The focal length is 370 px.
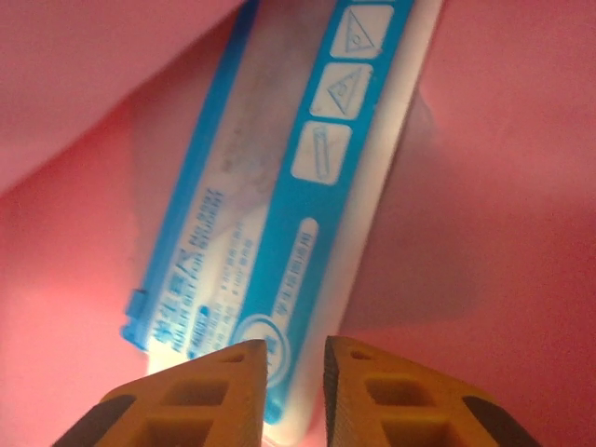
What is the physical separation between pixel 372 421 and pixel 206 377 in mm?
33

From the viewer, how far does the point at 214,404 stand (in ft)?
0.24

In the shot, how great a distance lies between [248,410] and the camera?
0.06m

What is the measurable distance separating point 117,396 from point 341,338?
49 millimetres

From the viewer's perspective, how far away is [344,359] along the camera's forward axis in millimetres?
77

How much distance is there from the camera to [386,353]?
8.0 centimetres

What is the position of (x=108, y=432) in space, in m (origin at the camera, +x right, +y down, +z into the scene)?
(-0.028, 0.031, 0.053)

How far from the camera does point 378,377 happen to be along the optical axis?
0.233 ft

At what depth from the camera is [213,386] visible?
0.235 feet

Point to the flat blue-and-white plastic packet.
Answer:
[279, 214]

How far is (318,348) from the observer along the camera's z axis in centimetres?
10.6

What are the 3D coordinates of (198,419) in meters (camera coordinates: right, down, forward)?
(-0.016, 0.032, 0.059)

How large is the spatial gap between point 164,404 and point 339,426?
0.102 ft

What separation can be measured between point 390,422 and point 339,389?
0.43 inches

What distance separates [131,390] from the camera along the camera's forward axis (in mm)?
65
